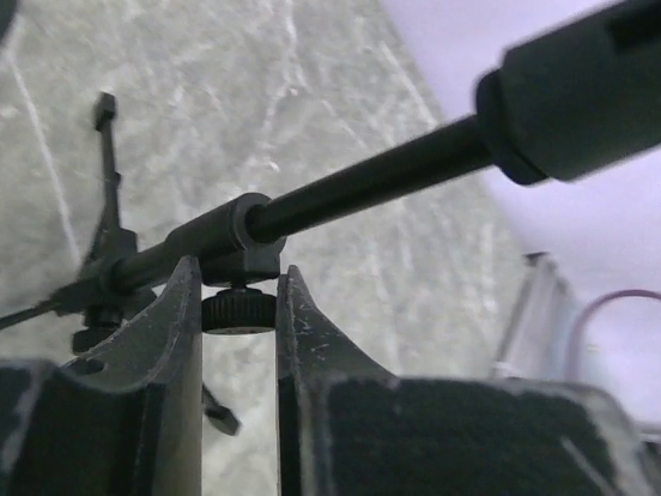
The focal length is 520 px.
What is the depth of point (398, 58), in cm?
52.4
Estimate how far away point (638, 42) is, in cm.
6.5
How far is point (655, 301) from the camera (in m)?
0.57
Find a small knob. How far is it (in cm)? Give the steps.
Location: (240, 310)
Edges: (201, 311), (274, 311)
Size in pixels = 274 - 201 = 73 px
Physical size ≈ 1.5 cm
Depth = focal length · physical size / size in pixels = 520 · 1.5 / 73 = 10.7 cm
